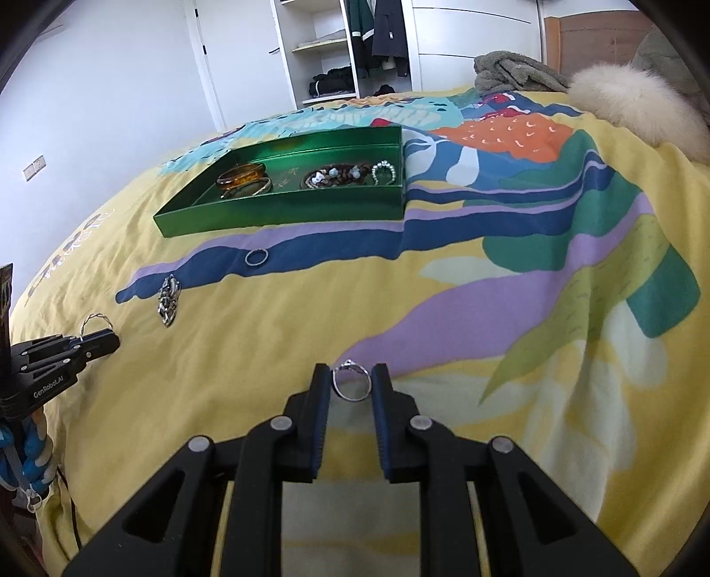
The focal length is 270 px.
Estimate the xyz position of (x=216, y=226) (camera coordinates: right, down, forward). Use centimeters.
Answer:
(-14.7, -7.9, 26.5)

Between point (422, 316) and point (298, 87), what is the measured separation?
1776mm

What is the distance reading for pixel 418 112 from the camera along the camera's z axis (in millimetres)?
515

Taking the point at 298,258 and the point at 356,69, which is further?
the point at 356,69

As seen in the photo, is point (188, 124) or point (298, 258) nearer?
point (298, 258)

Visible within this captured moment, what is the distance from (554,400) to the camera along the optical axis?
0.094 m

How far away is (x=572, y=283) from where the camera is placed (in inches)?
4.98

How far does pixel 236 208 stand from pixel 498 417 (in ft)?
0.894

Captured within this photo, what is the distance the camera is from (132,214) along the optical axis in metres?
0.400

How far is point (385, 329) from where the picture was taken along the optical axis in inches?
5.97

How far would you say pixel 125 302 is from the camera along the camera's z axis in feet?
0.730

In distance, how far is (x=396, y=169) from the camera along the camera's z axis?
302 mm

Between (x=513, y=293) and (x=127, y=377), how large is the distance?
29.0 centimetres

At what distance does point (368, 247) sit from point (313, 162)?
0.745 ft

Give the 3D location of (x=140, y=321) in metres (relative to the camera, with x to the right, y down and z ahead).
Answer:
(-0.197, 0.021, 0.198)

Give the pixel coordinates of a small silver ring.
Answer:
(352, 384)

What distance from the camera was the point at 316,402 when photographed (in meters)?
0.089

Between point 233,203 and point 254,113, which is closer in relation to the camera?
point 233,203
